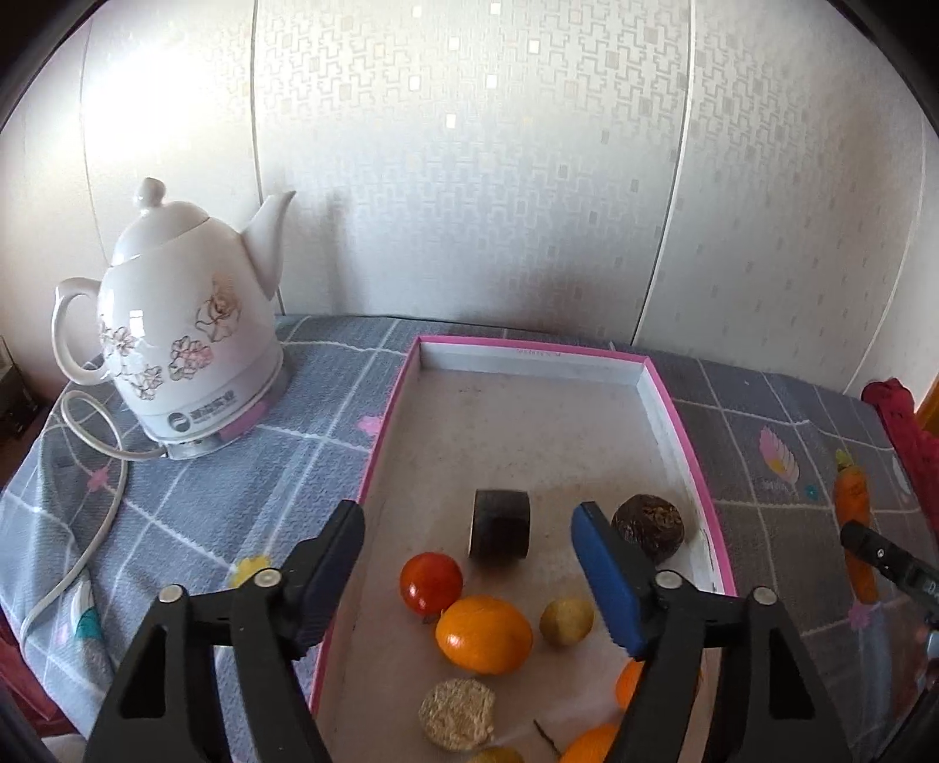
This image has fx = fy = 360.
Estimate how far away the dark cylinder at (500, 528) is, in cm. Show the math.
Physical size ≈ 2.6 cm
Opposite edges: (471, 526), (530, 531)
Size in the image = √((530 − 471)² + (531 − 526)²) = 59 px
Depth = focal length × physical size ÷ size in the image = 360 × 2.6 ÷ 59 = 15.9 cm
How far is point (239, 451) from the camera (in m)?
0.217
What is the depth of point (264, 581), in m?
0.067
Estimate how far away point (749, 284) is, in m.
0.266
